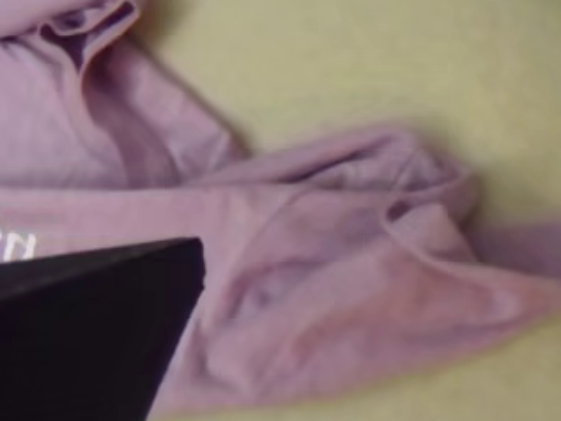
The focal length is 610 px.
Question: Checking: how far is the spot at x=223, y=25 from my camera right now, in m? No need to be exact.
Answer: approximately 0.28 m

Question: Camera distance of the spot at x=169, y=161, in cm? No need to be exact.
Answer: approximately 26 cm

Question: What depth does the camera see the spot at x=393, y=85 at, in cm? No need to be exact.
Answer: approximately 24 cm

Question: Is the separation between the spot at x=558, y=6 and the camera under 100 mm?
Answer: no

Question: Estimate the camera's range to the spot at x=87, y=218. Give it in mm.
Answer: approximately 252 mm

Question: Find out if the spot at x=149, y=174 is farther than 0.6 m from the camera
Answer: no

